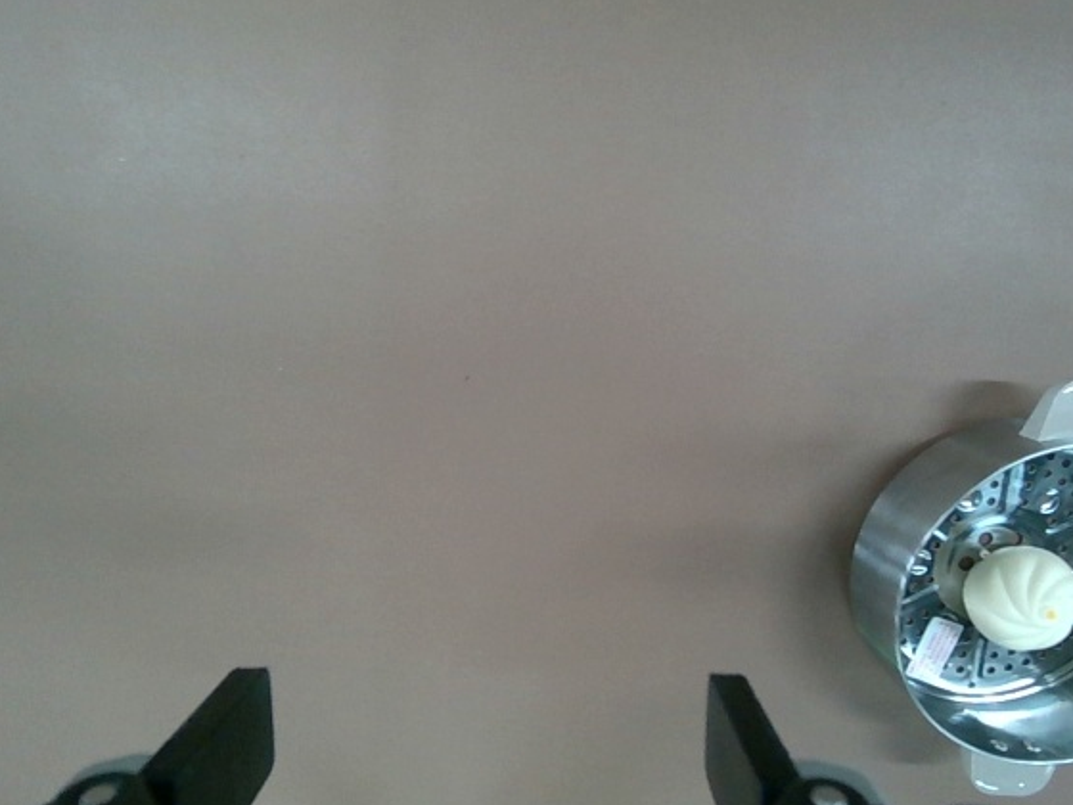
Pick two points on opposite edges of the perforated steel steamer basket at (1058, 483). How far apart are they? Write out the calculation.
Physical size ≈ 27.9 cm
Opposite edges: (1002, 422), (1002, 792)
Apparent size = 792 - 422 = 370 px
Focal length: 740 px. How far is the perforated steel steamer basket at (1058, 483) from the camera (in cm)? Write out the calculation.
Depth = focal length × physical size / apparent size = 740 × 27.9 / 370 = 55.8 cm
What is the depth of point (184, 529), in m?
0.562
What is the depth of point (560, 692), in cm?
60.0
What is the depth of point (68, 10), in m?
0.480
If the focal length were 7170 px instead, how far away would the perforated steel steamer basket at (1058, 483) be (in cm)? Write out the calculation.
Depth = focal length × physical size / apparent size = 7170 × 27.9 / 370 = 540.7 cm
